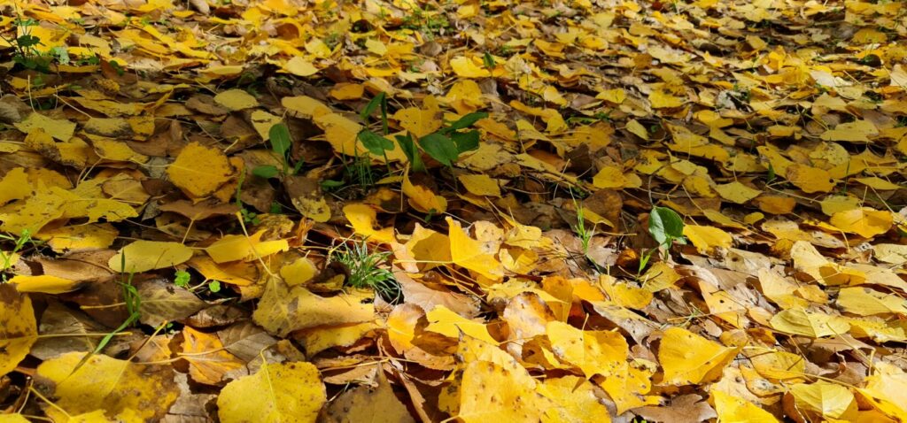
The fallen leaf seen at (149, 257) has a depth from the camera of 0.572 m.
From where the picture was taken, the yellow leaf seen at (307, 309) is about 0.551 m away.
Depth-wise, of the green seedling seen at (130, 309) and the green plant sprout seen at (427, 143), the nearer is the green seedling.
